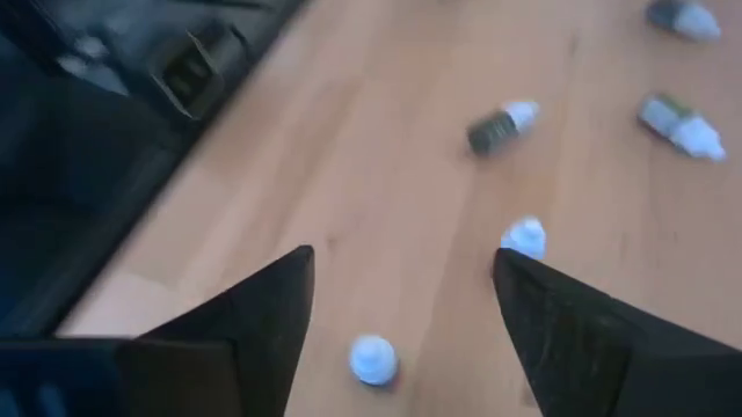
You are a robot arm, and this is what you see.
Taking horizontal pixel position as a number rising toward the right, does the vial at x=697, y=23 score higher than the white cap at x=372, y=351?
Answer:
Yes.
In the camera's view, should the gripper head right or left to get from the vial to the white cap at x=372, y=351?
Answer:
Left.
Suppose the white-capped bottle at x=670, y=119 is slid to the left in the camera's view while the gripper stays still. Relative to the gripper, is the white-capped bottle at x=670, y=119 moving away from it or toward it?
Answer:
Toward it.
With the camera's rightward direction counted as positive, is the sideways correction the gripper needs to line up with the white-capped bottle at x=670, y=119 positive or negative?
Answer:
Positive.
